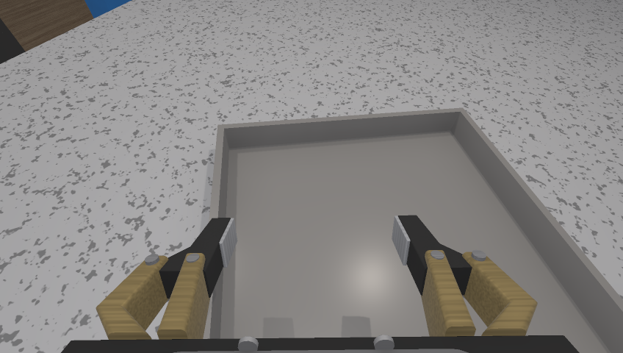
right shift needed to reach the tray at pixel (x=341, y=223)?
yes

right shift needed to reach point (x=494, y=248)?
yes

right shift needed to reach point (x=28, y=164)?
no

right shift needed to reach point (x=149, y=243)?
no

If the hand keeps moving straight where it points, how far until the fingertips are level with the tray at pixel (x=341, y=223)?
6.0 centimetres forward.

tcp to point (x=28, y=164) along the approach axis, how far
10.5 centimetres or so.

